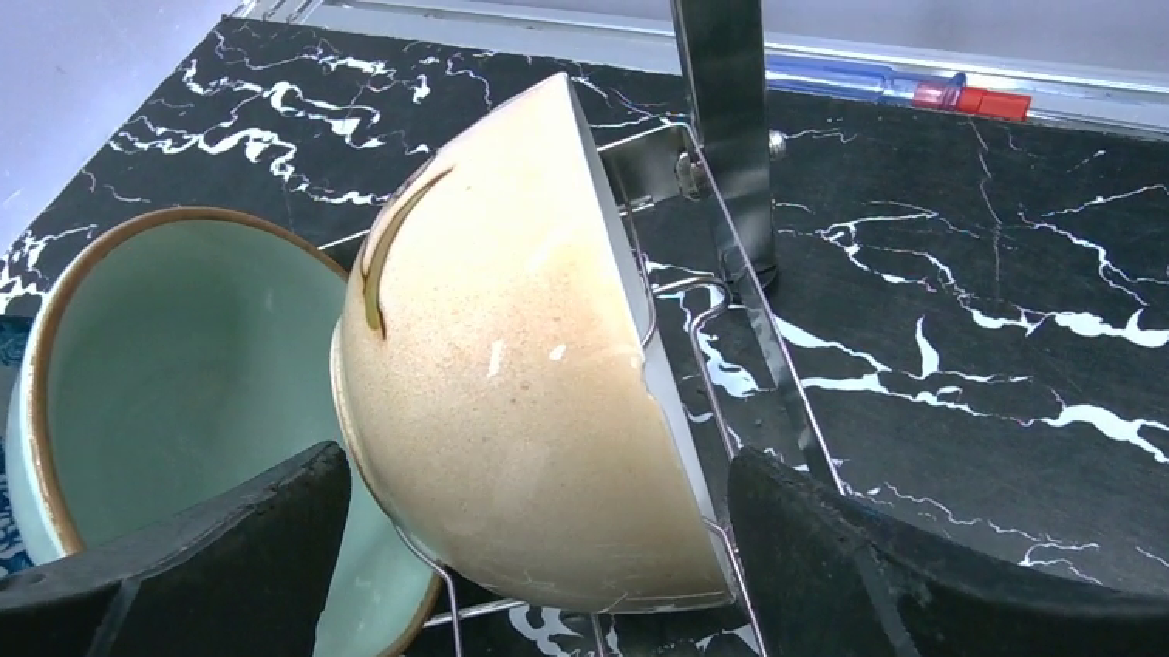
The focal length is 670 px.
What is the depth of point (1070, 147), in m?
0.240
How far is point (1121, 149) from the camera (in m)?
0.234
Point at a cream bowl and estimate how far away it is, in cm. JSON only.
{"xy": [512, 413], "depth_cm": 10.2}
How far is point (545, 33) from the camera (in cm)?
38.4
